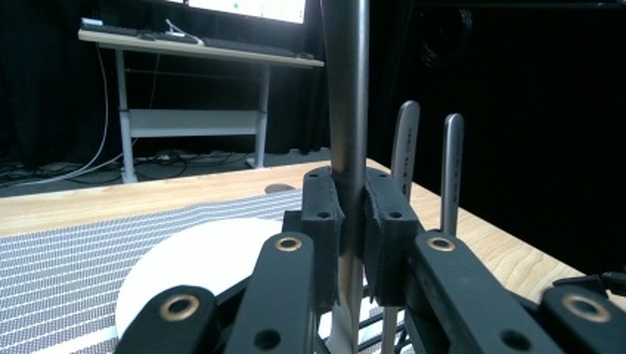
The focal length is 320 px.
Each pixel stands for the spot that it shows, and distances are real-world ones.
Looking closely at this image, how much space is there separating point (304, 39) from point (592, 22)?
1452mm

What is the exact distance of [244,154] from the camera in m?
2.222

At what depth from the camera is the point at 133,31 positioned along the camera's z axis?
1.342 m

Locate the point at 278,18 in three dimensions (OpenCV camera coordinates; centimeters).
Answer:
(-19.2, -87.0, 174.3)

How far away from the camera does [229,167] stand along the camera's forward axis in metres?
2.007

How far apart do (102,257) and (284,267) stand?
312 millimetres

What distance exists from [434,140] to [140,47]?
1.218m

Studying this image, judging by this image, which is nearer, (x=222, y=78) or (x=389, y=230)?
(x=389, y=230)

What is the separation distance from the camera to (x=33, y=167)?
1.625m

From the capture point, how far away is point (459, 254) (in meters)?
0.067

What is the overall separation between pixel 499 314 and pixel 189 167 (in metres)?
2.023

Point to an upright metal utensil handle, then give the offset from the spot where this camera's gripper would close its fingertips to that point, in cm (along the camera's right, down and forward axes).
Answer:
(347, 111), offset (0.0, -2.5, -2.8)

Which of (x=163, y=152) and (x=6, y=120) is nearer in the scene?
(x=6, y=120)

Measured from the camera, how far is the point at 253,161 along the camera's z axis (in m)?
2.083

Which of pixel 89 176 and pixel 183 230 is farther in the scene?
pixel 89 176

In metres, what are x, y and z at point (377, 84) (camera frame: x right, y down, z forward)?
(0.289, -0.421, 1.452)

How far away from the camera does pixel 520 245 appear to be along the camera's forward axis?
0.436m

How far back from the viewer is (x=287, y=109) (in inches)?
86.92
